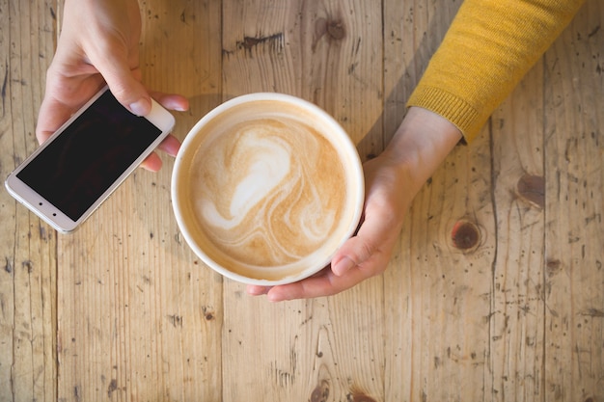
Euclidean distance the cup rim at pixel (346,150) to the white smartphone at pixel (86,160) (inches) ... 8.0
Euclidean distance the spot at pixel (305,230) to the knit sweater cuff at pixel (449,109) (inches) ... 6.1
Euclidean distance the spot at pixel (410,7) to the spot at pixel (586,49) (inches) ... 6.2
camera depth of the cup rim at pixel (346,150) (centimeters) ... 50.3
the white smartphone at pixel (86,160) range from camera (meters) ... 0.514
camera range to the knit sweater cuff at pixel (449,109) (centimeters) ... 53.9
